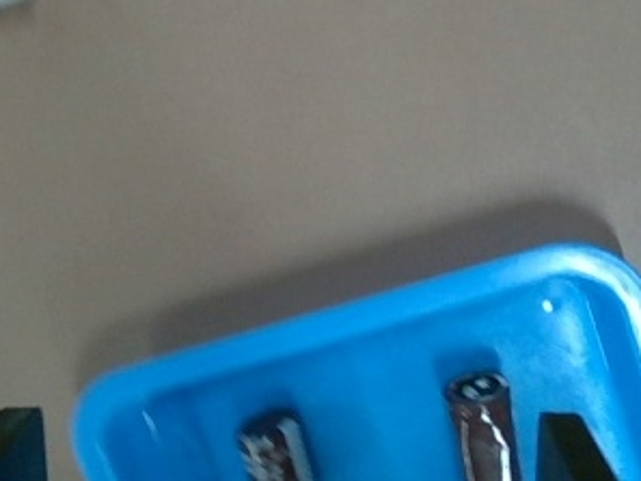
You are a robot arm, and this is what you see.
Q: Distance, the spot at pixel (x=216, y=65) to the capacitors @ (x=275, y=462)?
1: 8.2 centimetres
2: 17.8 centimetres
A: 2
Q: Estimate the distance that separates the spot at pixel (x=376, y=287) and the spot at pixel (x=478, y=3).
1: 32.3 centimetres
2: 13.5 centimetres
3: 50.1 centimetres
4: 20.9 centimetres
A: 2
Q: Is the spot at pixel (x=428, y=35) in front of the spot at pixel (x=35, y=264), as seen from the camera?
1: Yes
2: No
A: 1
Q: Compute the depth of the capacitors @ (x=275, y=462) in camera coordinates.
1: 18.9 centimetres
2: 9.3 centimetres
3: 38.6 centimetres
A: 3
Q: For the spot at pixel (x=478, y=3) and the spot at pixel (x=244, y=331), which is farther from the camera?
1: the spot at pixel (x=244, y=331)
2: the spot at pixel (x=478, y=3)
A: 1
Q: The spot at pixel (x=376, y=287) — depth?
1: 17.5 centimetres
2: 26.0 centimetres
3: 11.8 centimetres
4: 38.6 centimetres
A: 4
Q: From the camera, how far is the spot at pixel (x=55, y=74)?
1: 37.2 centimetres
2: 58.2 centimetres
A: 1
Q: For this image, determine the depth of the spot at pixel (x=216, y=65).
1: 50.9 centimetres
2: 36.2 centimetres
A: 2
